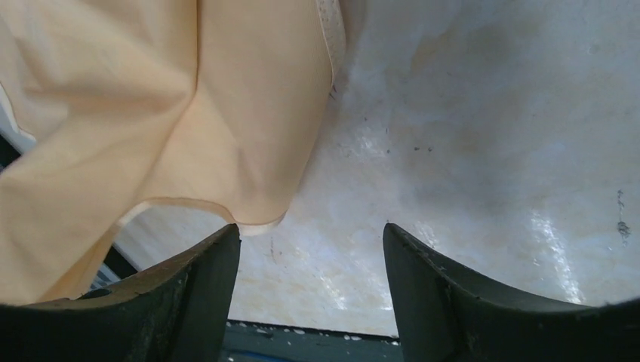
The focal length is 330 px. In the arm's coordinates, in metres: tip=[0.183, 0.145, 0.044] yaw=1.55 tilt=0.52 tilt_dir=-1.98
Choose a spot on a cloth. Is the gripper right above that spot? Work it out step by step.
Cloth: at (167, 90)
Going straight down, the gripper lands at: (341, 188)
Offset right in the image ≈ -0.094 m
Offset up in the image ≈ 0.040 m
Image right, in the arm's axes = (cos(yaw), sin(yaw)) = (cos(1.55), sin(1.55)) = (0.021, 1.000)
Image up, in the arm's axes = (-sin(yaw), cos(yaw)) = (-1.000, 0.021)
Move = offset right × image right + offset up × image up = -0.094 × (0.021, 1.000) + 0.040 × (-1.000, 0.021) = (-0.042, -0.093) m
Target = tip + move = (0.183, 0.145) + (-0.042, -0.093) = (0.141, 0.052) m
Distance to move = √((-0.042)² + (-0.093)²) = 0.102 m
Lined up (within 0.02 m)? 0.102 ≥ 0.02, so no
